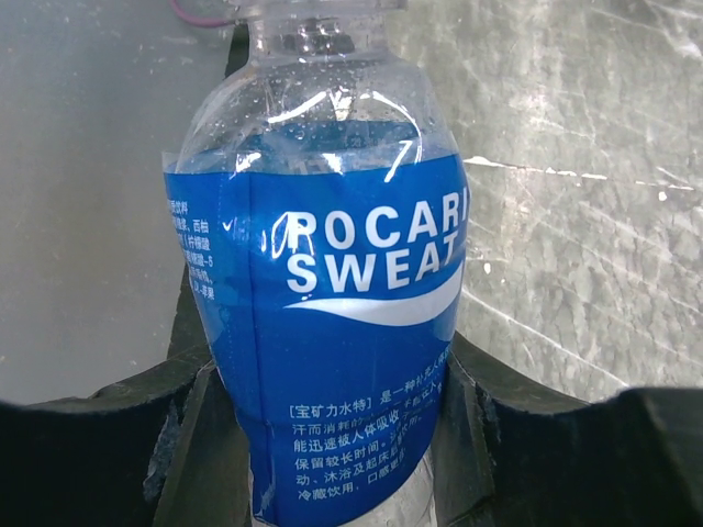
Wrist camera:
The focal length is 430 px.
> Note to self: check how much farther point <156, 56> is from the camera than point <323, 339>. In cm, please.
33.9 cm
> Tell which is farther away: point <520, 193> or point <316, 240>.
Point <520, 193>
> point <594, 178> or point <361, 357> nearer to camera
Point <361, 357>
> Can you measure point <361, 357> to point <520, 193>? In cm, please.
31.1 cm
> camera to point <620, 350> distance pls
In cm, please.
31.9 cm
